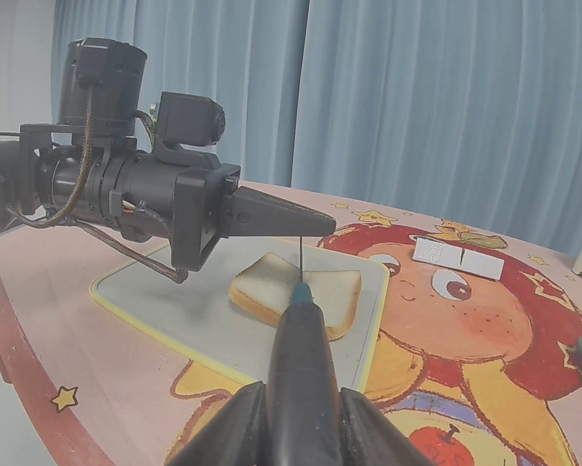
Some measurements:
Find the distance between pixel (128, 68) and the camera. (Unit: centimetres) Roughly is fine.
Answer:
The camera is 13 cm from pixel (128, 68).
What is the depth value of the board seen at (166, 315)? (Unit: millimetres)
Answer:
Roughly 186 mm from the viewpoint.
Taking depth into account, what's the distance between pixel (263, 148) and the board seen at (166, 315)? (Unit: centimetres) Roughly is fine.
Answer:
Roughly 105 cm in a straight line.
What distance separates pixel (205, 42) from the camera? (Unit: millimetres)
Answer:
It's roughly 1151 mm from the lens.
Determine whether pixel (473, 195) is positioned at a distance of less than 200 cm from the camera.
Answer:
Yes.
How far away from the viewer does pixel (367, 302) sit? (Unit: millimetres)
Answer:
Roughly 216 mm.
